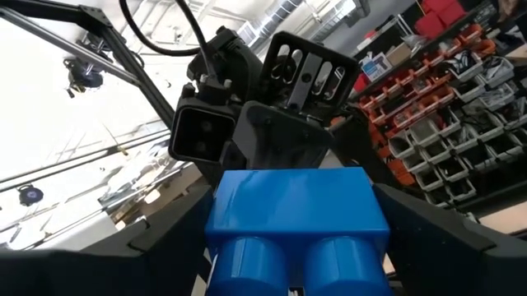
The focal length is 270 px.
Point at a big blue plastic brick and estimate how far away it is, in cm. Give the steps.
Position in the image: (297, 229)
Opposite edges: (207, 233), (388, 231)
Apparent size = √((388 - 207)² + (233 - 231)²) = 181 px
Actual size ≈ 6.0 cm
Depth = focal length · actual size / apparent size = 270 · 6.0 / 181 = 9.0 cm
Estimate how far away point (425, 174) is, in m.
2.01
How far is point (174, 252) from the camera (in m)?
0.07
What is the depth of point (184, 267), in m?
0.08
